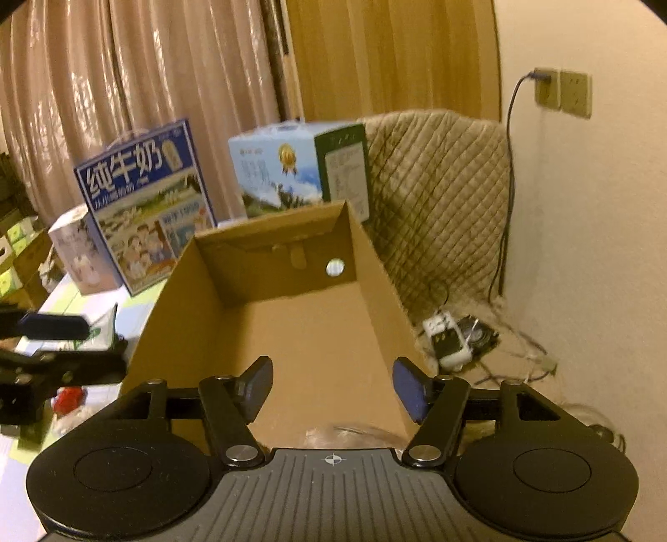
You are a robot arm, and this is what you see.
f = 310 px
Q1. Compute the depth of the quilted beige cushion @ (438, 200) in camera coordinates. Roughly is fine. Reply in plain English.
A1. The quilted beige cushion @ (438, 200) sits 69 centimetres from the camera.

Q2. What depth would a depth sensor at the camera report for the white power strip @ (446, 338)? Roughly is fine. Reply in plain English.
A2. The image puts the white power strip @ (446, 338) at a depth of 66 centimetres.

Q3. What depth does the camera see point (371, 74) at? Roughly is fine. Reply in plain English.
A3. From the lens, point (371, 74) is about 56 centimetres away.

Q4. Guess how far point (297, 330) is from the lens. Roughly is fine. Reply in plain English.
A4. The range from the camera to point (297, 330) is 40 centimetres.

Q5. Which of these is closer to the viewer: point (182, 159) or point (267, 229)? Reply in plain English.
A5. Between point (182, 159) and point (267, 229), the one more in the foreground is point (267, 229).

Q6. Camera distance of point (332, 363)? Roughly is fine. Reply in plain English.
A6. Point (332, 363) has a depth from the camera of 35 centimetres.

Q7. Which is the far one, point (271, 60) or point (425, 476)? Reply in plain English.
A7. In terms of distance to the camera, between point (271, 60) and point (425, 476) the larger belongs to point (271, 60).

